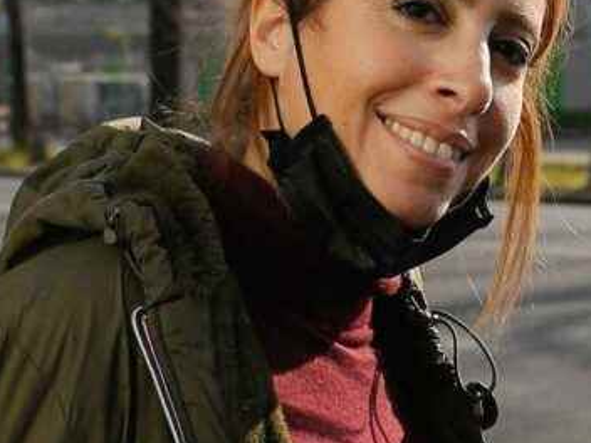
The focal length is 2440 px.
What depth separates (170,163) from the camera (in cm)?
216

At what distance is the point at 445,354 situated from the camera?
2.46m

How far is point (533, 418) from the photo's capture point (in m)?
9.59

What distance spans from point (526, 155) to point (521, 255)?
17 cm

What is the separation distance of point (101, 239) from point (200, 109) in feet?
1.67

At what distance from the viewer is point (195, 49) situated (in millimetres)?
2919

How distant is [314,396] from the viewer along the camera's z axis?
2.21 m

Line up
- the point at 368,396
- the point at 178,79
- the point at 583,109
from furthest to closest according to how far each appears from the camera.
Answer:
1. the point at 583,109
2. the point at 178,79
3. the point at 368,396

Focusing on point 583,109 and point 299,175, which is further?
point 583,109

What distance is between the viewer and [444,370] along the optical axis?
2.43 metres

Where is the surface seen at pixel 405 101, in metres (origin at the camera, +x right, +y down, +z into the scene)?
(0.10, -0.11, 2.22)

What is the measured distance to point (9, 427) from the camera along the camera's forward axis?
6.36ft

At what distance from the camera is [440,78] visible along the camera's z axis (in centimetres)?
222

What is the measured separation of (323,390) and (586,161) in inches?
1254

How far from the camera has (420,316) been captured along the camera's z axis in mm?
2457

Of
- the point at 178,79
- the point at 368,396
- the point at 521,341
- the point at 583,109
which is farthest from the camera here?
the point at 583,109

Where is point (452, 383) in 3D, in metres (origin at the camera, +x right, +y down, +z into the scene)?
(0.16, 0.16, 2.45)

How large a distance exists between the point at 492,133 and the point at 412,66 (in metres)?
0.12

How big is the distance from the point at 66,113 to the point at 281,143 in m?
49.4

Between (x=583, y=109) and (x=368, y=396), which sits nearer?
(x=368, y=396)

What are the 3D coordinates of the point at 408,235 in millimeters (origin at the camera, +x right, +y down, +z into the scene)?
(103, 13, 2223)

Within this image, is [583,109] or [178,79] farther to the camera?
[583,109]

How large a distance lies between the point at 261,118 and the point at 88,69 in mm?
64480
